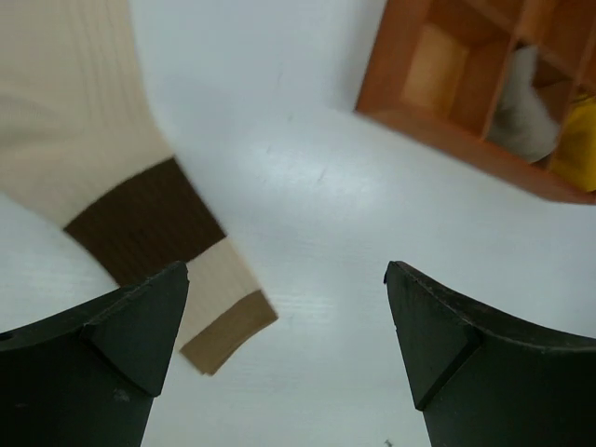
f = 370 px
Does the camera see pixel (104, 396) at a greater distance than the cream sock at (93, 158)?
No
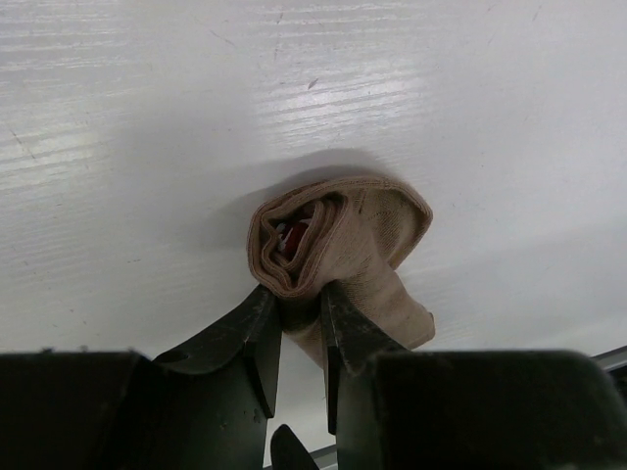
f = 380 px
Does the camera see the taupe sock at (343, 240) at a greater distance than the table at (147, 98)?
Yes
